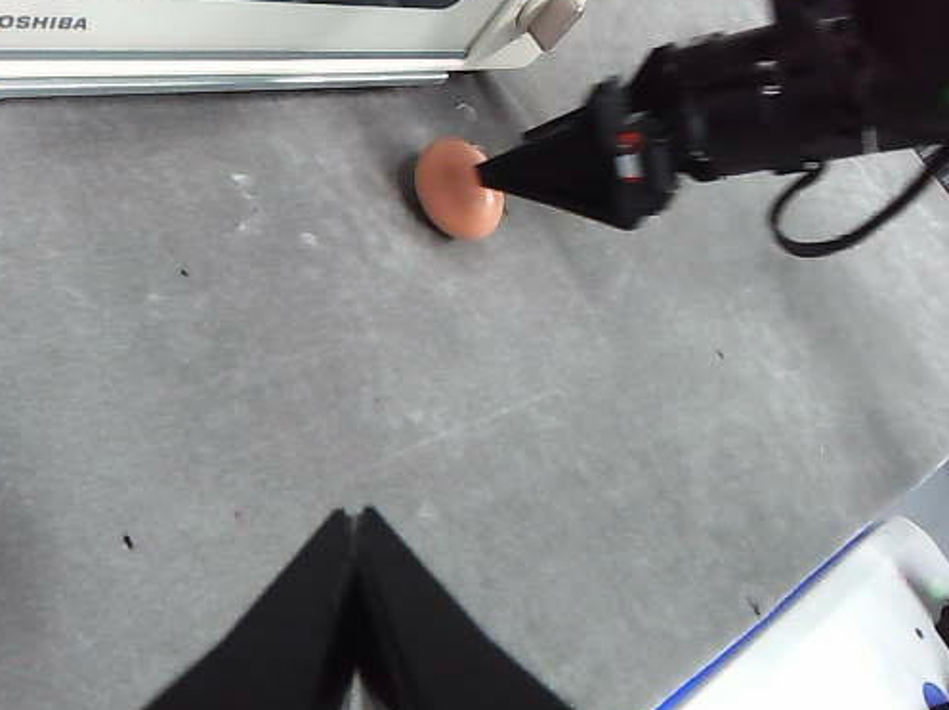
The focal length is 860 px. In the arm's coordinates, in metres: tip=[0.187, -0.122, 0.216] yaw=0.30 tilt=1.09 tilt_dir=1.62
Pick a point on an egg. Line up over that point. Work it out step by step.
Egg: at (457, 187)
Where the gripper would land: below the image
Offset right in the image ~ 0.132 m
Offset up in the image ~ 0.290 m
Image right, in the arm's axes = (cos(yaw), sin(yaw)) = (cos(0.30), sin(0.30)) = (0.955, 0.296)
Image up, in the arm's axes = (-sin(yaw), cos(yaw)) = (-0.296, 0.955)
Move = offset right * image right + offset up * image up = 0.132 * (0.955, 0.296) + 0.290 * (-0.296, 0.955) = (0.040, 0.316) m
Goal = tip + move = (0.187, -0.122) + (0.040, 0.316) = (0.227, 0.194) m
Distance to move = sqrt(0.040**2 + 0.316**2) = 0.319 m
Lined up already (within 0.02 m)? 0.319 >= 0.02, so no
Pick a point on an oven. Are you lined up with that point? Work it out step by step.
Oven: at (18, 27)
Where the gripper would land: below the image
Offset right in the image ~ -0.086 m
Offset up in the image ~ 0.249 m
Image right, in the arm's axes = (cos(yaw), sin(yaw)) = (cos(0.30), sin(0.30)) = (0.955, 0.296)
Image up, in the arm's axes = (-sin(yaw), cos(yaw)) = (-0.296, 0.955)
Move = offset right * image right + offset up * image up = -0.086 * (0.955, 0.296) + 0.249 * (-0.296, 0.955) = (-0.156, 0.212) m
Goal = tip + move = (0.187, -0.122) + (-0.156, 0.212) = (0.031, 0.090) m
Distance to move = sqrt((-0.156)**2 + 0.212**2) = 0.263 m
Lined up (within 0.02 m)? 0.263 >= 0.02, so no
